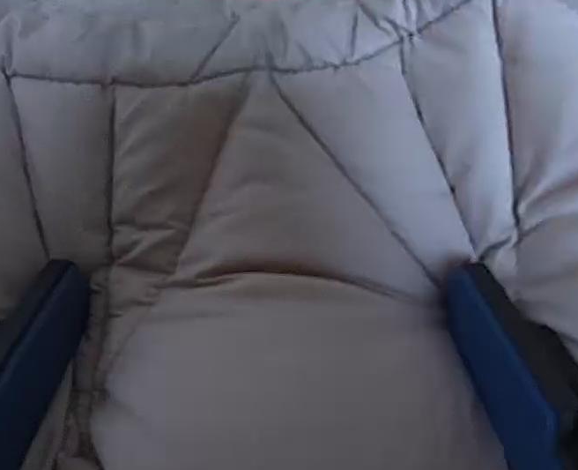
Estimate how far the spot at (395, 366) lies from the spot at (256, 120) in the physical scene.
5.9 cm

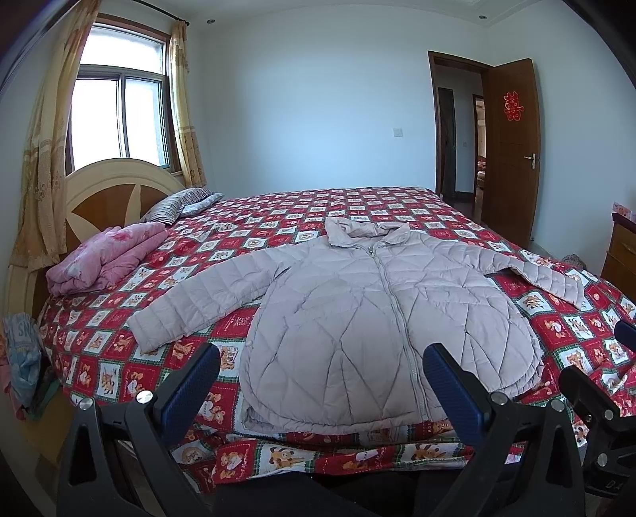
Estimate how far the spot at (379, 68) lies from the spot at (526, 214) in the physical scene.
210.9 cm

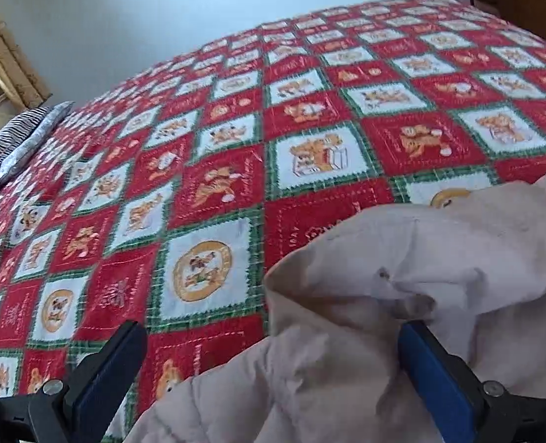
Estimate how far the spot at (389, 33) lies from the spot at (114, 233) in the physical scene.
59.0 cm

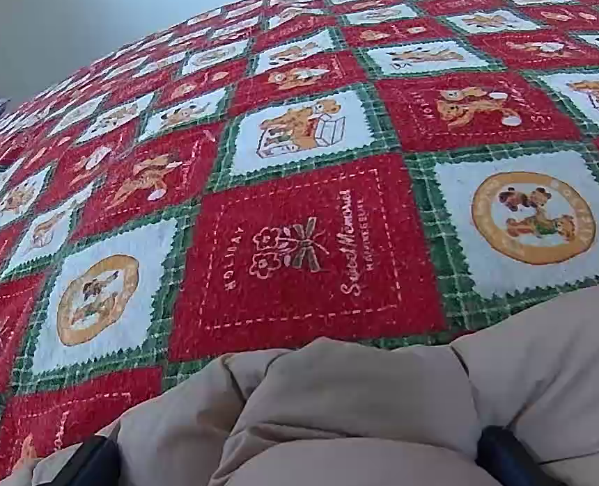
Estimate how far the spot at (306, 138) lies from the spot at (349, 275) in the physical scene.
10.2 cm

